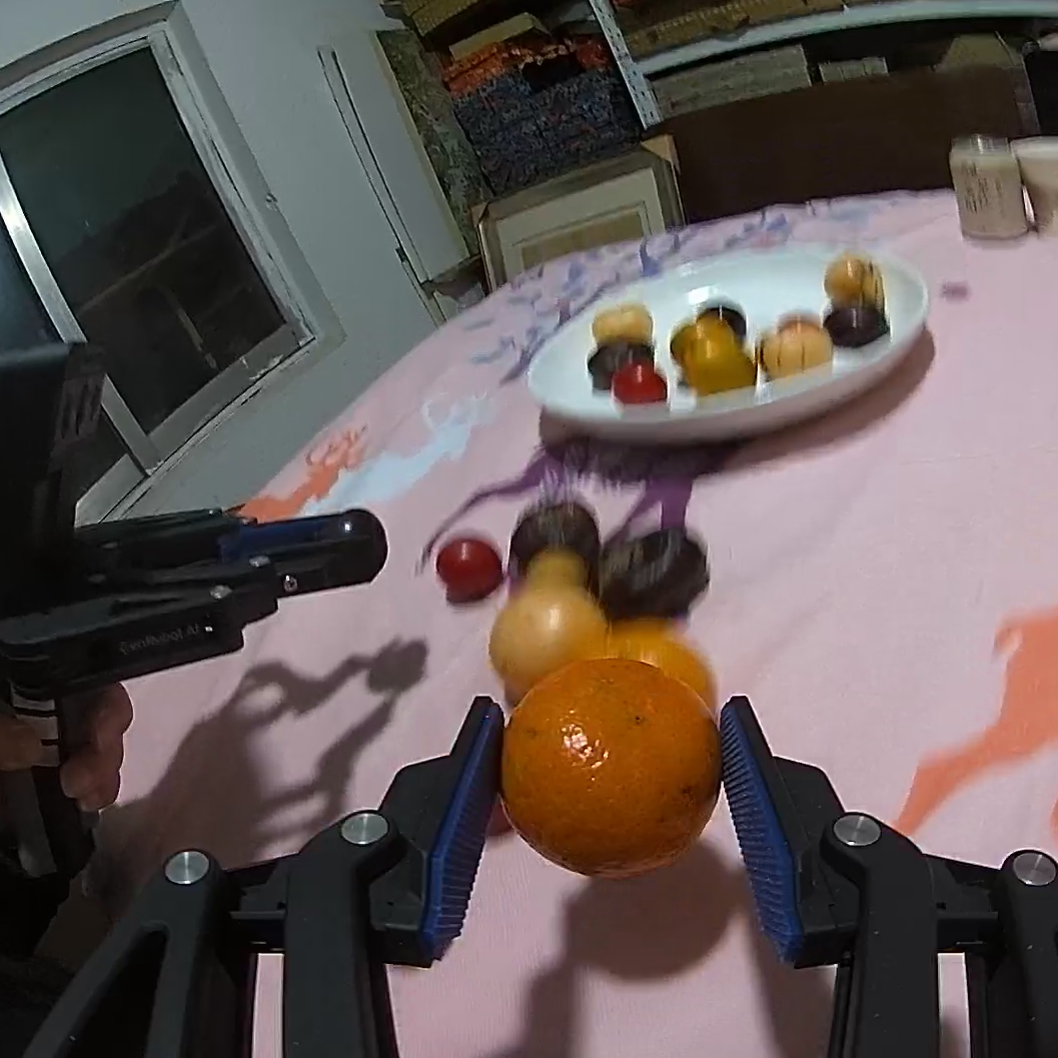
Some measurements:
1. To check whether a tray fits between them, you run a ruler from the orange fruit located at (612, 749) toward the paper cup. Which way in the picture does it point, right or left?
right
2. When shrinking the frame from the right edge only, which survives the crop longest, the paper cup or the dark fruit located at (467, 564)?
the dark fruit
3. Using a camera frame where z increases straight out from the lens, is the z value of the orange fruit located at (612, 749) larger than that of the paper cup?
no
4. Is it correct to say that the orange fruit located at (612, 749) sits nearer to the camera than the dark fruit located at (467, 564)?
yes
